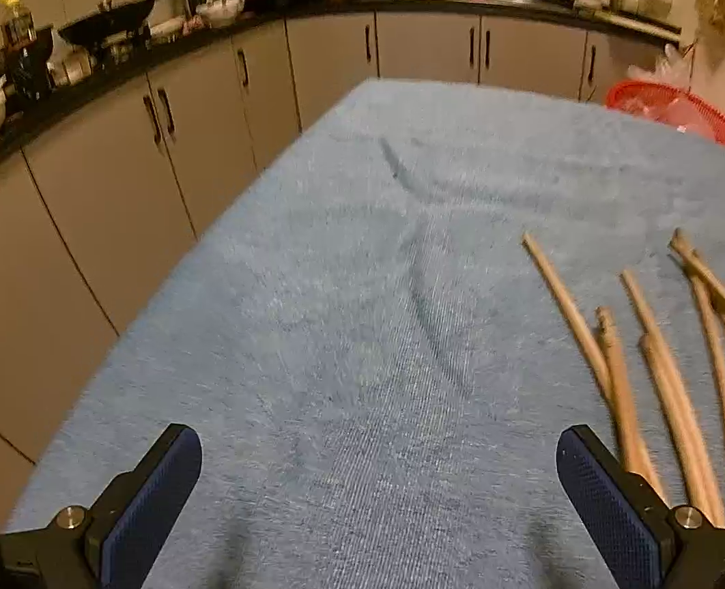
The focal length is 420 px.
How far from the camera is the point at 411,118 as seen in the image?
1.362 feet

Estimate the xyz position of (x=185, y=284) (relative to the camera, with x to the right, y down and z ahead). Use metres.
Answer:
(-0.108, -0.006, 0.240)

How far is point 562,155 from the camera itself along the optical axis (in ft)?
1.146

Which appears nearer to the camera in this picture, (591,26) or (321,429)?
(321,429)

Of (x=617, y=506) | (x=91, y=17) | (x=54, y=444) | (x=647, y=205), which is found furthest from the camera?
(x=91, y=17)

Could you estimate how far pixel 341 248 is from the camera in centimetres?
25.5

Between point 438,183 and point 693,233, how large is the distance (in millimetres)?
217

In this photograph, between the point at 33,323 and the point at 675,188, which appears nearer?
the point at 675,188

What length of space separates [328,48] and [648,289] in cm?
149.0

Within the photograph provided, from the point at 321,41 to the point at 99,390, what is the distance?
1.524 meters

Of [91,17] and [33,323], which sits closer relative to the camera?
[33,323]

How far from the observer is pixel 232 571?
0.406 feet

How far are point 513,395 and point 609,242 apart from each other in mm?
151

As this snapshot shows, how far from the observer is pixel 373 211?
284mm

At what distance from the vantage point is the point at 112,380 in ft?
0.621

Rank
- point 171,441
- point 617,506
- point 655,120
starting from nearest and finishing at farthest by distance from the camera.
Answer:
point 617,506
point 171,441
point 655,120

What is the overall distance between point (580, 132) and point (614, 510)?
0.441 m

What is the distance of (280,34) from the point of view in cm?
130.8

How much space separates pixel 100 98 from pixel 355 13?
952mm

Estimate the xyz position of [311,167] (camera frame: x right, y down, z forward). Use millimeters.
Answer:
(-43, -106, 339)

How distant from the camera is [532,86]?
4.076 ft

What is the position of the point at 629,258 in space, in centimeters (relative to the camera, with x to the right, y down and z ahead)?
(17.7, -2.5, 23.8)

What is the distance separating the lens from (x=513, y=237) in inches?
10.09
